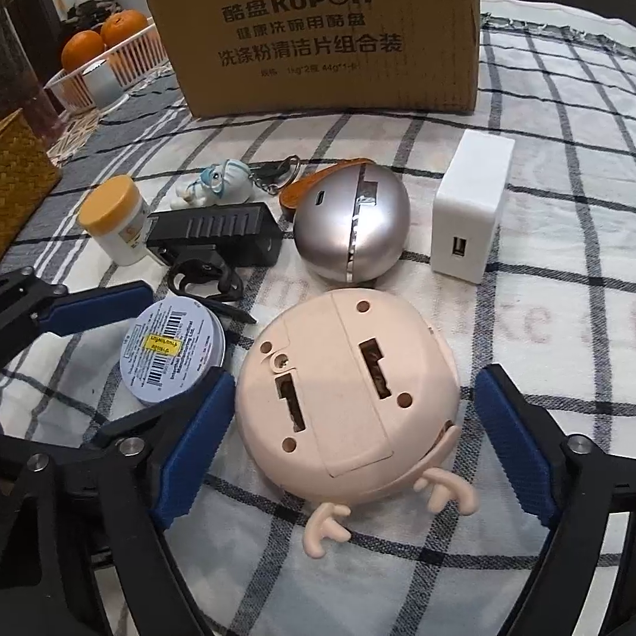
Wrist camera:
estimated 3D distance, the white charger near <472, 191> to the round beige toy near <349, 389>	0.078 metres
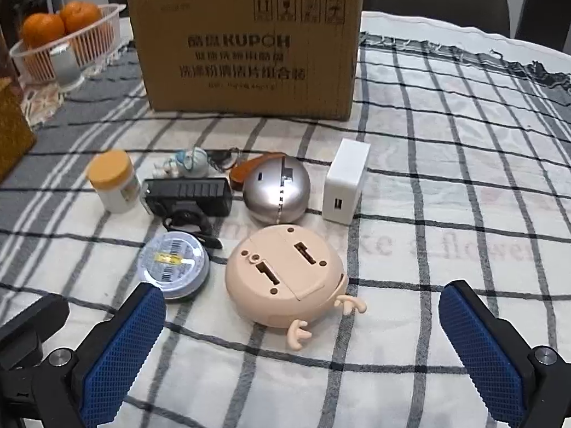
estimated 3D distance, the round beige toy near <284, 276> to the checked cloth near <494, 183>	0.227 metres
